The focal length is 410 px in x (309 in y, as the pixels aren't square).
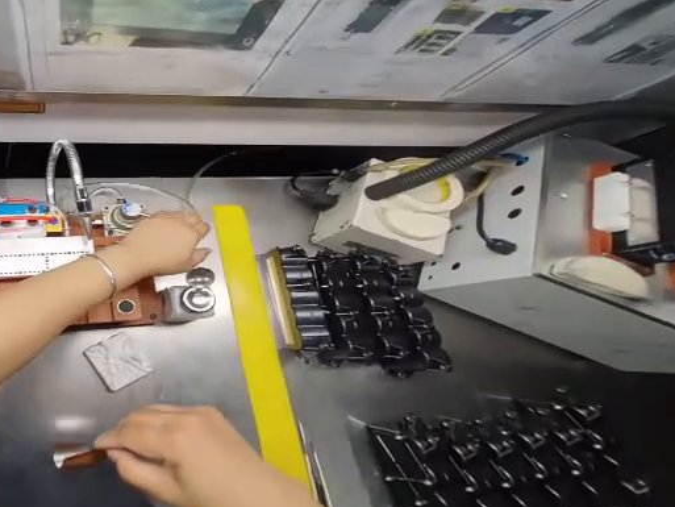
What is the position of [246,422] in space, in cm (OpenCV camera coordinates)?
(-10.7, 27.9, 56.4)

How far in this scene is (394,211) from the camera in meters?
0.659

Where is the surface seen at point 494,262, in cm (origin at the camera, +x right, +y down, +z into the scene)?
(17.3, 1.0, 68.1)

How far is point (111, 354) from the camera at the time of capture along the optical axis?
461 millimetres

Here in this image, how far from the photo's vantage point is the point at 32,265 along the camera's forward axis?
1.216ft

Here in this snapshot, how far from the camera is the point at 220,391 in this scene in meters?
0.554

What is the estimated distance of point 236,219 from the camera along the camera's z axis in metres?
0.646

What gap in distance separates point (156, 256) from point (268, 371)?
30.1cm

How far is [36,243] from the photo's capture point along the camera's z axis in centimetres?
38.5

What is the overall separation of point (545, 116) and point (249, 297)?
0.450 meters

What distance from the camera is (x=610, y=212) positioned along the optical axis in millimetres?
683

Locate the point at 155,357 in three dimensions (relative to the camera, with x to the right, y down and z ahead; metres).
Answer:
(-0.211, 0.182, 0.516)

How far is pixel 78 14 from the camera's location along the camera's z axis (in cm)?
22.7

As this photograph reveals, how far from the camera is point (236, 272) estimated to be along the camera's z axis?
2.020 feet
